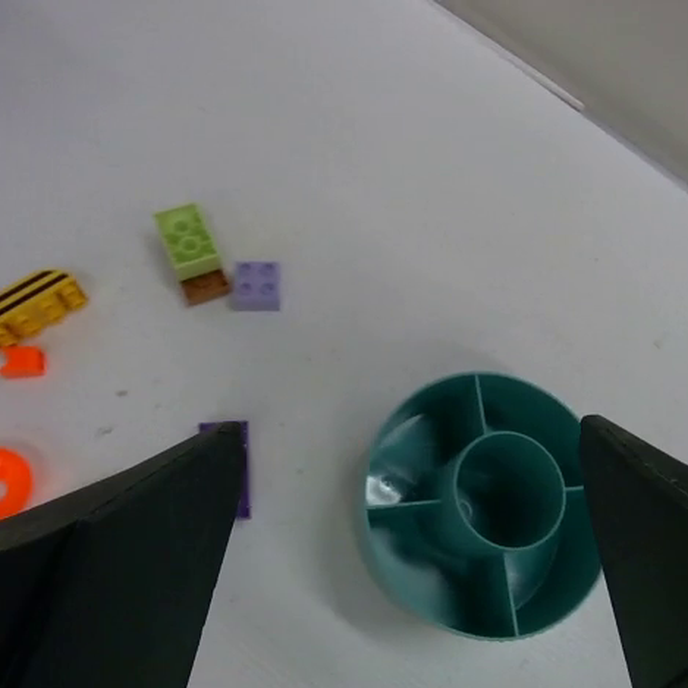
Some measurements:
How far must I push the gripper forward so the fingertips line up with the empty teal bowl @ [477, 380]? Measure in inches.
Still 5.1 in.
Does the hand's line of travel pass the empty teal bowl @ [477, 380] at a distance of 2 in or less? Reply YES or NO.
NO
